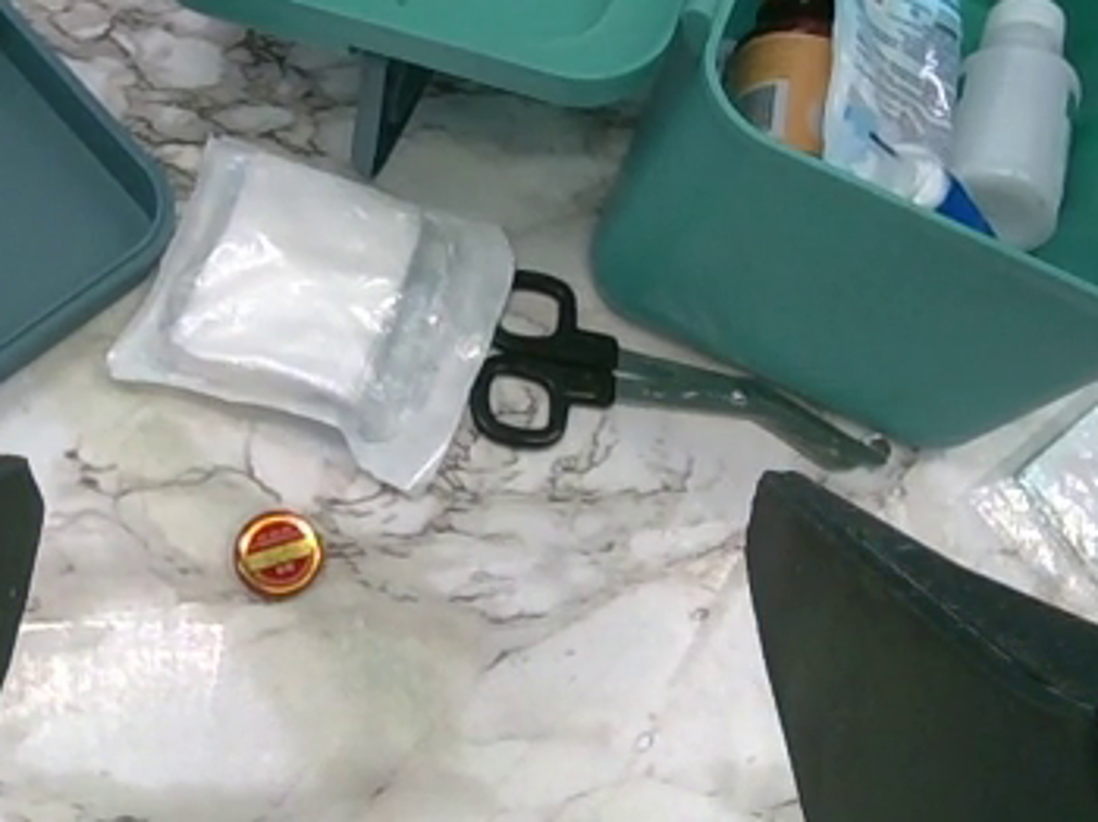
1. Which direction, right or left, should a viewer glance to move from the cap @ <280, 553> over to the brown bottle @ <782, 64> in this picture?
Right.
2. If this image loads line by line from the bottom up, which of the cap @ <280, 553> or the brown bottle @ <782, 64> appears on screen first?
The cap.
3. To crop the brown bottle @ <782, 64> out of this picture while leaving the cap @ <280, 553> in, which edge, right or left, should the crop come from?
Right.
